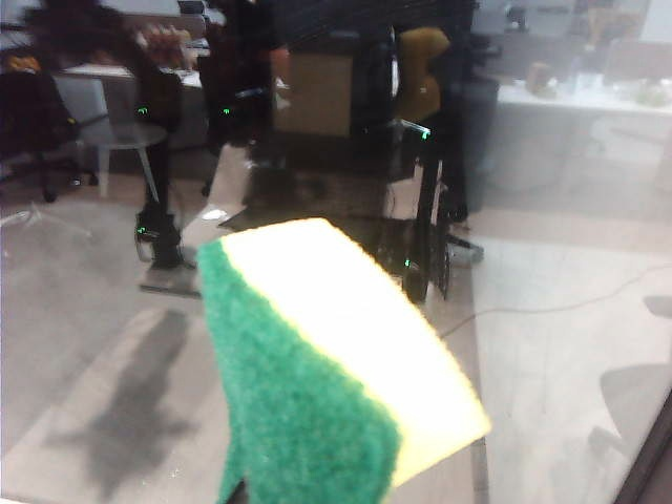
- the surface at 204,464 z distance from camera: 73 cm
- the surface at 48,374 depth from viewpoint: 89 cm
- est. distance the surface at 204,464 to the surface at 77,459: 19 cm
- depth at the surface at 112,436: 77 cm
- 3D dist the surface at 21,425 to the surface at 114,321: 29 cm
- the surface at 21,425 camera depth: 78 cm
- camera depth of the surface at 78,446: 75 cm
